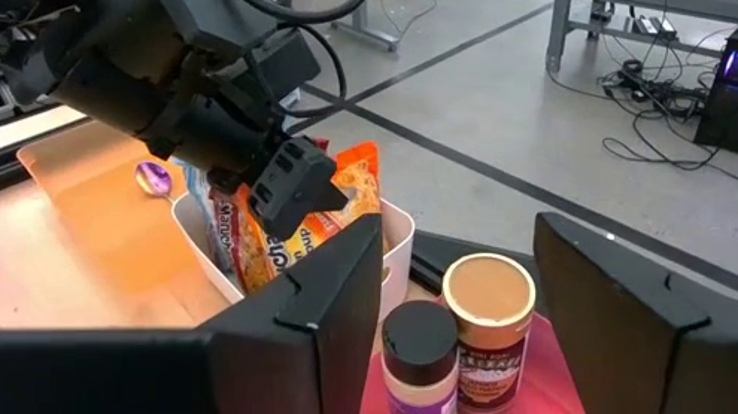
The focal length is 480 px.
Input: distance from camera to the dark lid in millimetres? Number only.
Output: 280
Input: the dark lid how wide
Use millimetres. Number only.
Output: 41
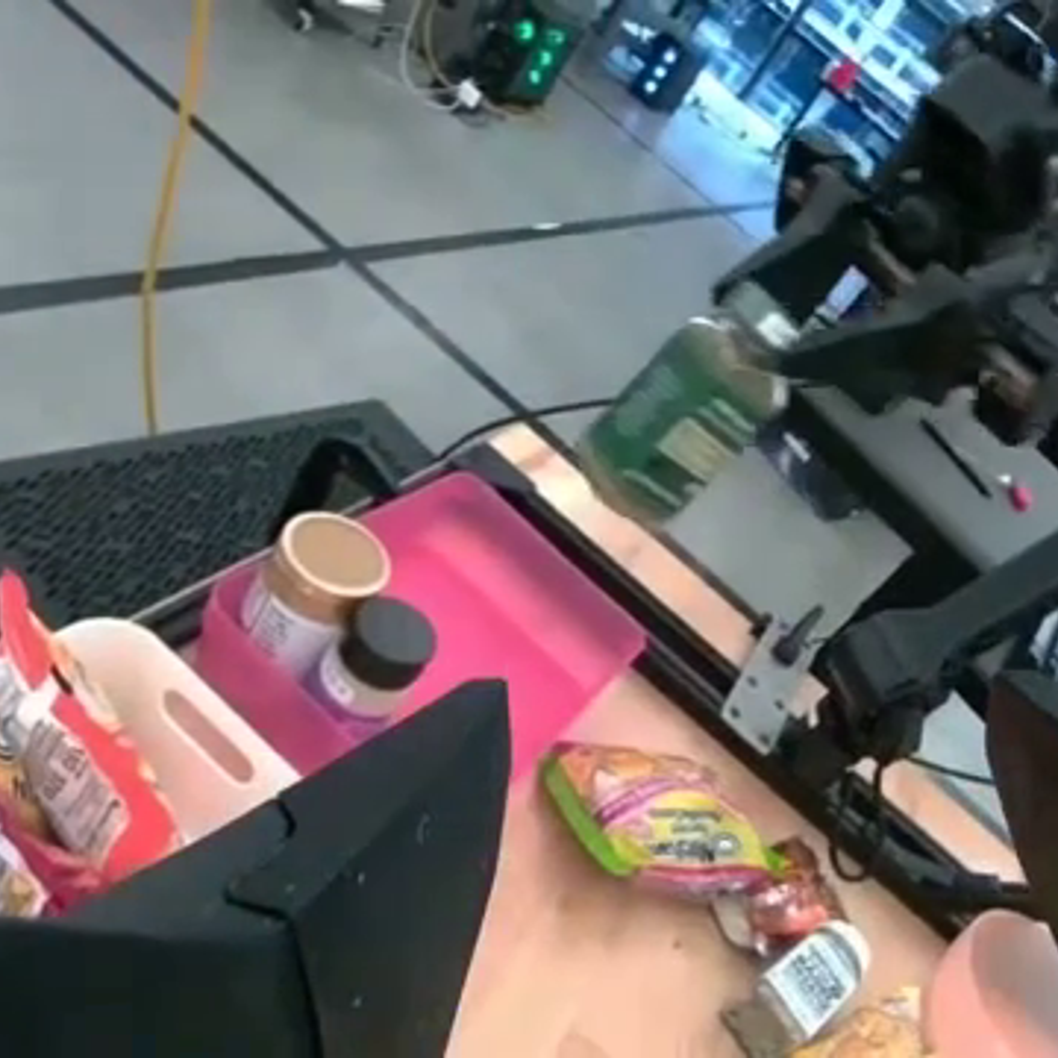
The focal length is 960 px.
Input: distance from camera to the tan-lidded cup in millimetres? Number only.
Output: 486
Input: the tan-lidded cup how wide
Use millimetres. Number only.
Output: 49
